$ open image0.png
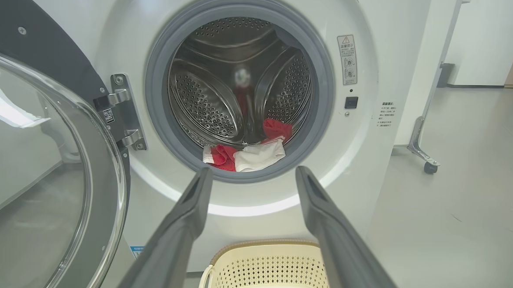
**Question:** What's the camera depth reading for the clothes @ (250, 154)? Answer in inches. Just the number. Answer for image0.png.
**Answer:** 18.4

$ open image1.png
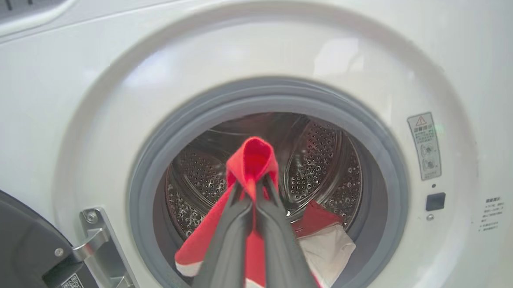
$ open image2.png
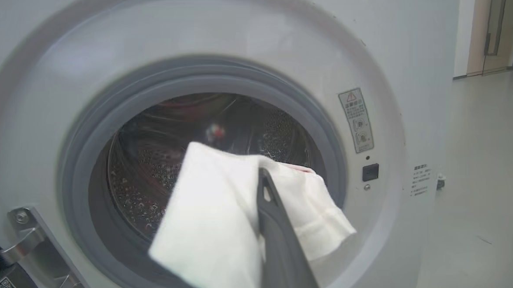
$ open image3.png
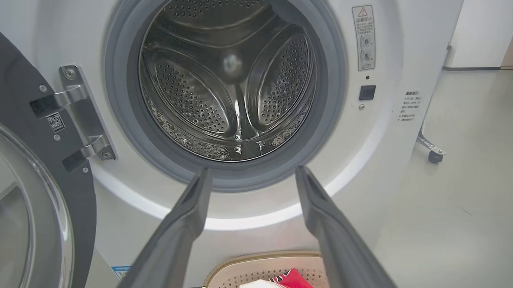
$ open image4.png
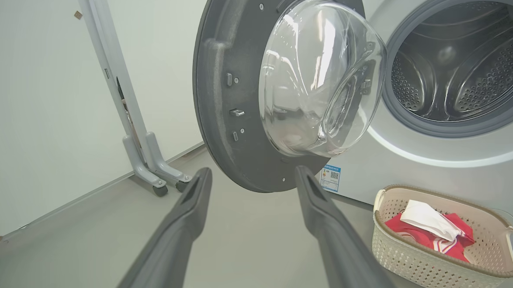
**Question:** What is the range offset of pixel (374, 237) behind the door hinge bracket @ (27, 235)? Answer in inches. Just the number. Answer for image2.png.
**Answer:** 3.8

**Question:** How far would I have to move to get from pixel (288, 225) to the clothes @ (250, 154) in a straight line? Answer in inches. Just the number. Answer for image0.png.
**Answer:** 8.0

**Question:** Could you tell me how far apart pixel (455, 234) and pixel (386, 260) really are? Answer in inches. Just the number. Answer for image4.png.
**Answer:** 6.8

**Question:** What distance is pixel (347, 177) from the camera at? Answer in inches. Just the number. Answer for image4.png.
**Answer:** 29.0

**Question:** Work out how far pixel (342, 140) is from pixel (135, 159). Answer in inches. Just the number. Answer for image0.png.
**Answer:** 16.1

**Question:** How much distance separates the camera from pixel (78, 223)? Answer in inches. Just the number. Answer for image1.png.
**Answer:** 9.1

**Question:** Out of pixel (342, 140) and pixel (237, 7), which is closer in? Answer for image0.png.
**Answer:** pixel (237, 7)

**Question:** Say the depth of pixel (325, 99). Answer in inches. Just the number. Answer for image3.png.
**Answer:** 12.6

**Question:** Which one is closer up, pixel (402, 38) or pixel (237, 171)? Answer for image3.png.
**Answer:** pixel (402, 38)

